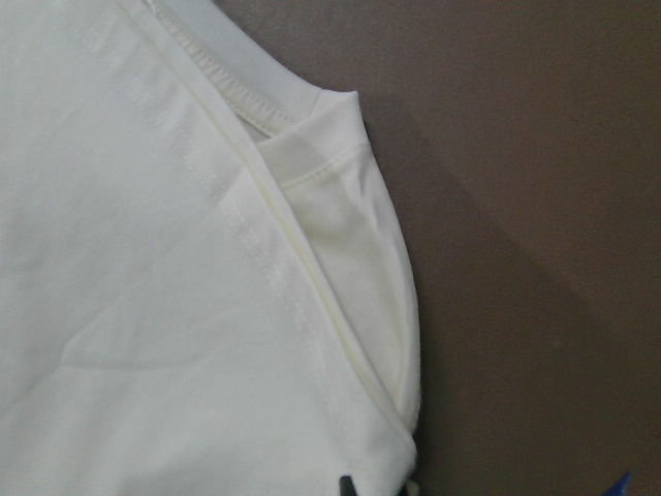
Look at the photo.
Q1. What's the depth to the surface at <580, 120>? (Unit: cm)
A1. Estimated at 19.4 cm.

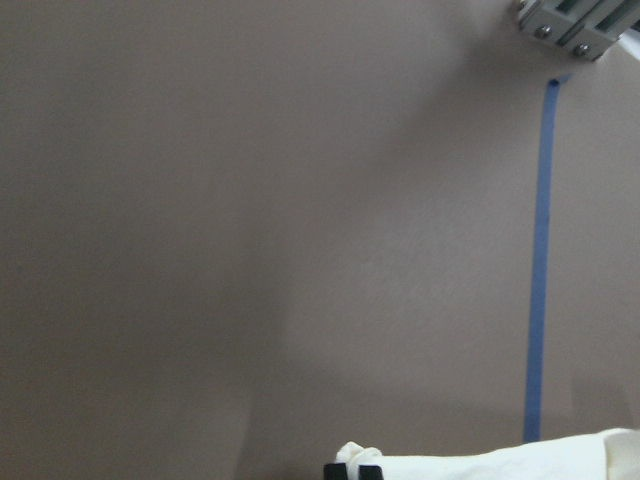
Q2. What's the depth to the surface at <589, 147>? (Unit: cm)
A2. Estimated at 31.3 cm.

